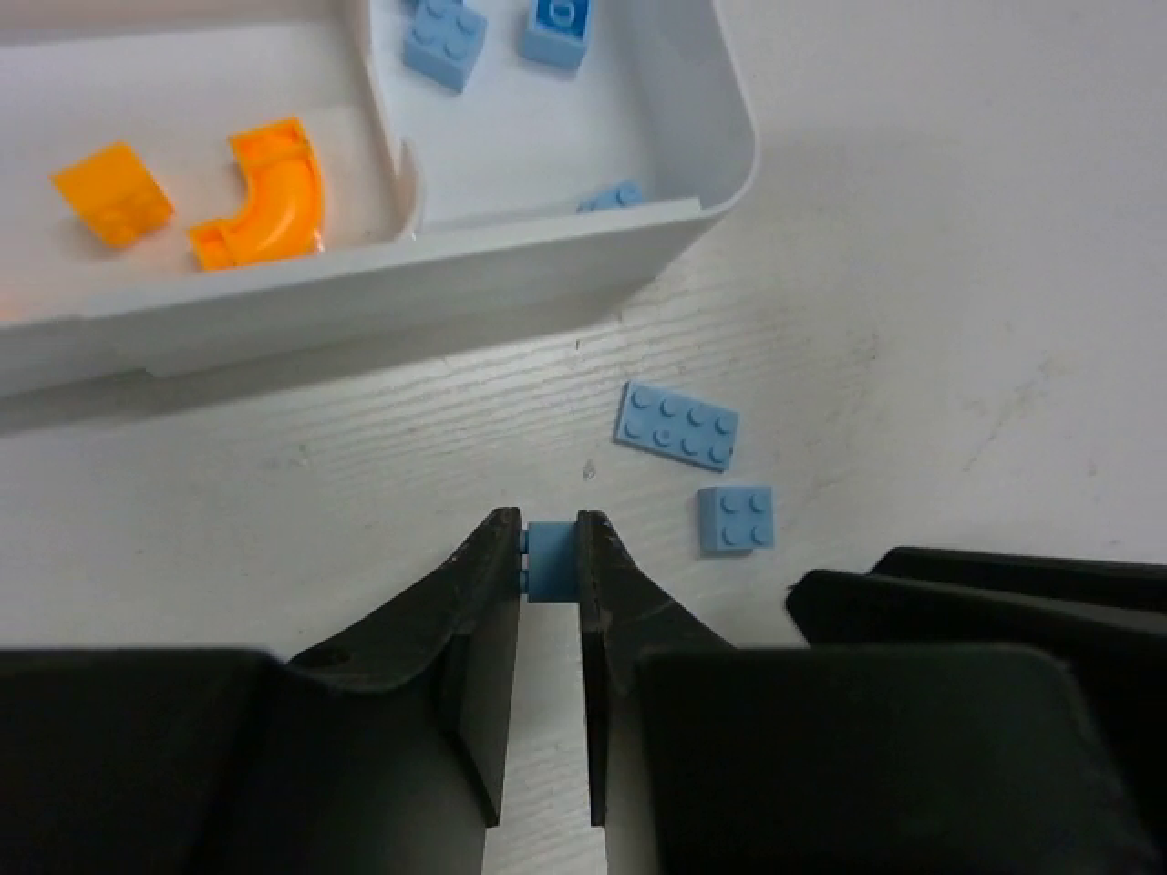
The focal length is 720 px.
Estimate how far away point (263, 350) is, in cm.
15.6
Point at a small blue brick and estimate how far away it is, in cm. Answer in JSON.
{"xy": [679, 427], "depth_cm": 18.4}
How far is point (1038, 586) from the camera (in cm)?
14.2
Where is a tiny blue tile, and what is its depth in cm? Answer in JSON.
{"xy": [557, 35], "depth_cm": 17.6}
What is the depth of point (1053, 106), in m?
0.238
